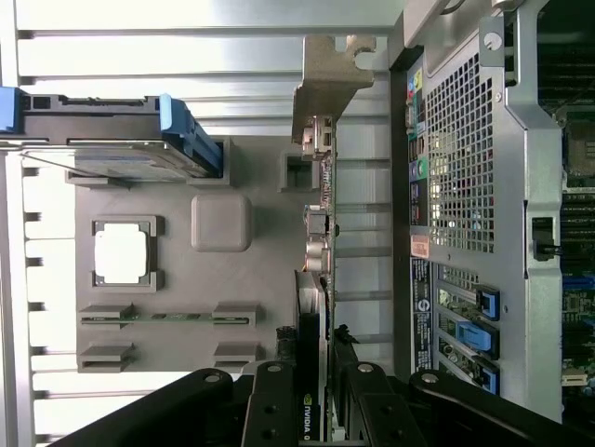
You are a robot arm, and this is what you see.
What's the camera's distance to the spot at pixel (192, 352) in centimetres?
roughly 32.3cm
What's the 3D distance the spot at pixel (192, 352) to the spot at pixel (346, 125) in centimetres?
roughly 24.5cm
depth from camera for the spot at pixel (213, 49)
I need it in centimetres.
roughly 32.7cm
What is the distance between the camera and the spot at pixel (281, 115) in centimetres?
roughly 32.9cm
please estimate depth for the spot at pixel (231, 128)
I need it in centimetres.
roughly 32.8cm
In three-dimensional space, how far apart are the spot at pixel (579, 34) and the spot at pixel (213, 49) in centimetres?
roughly 31.4cm
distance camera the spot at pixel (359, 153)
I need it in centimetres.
roughly 33.1cm
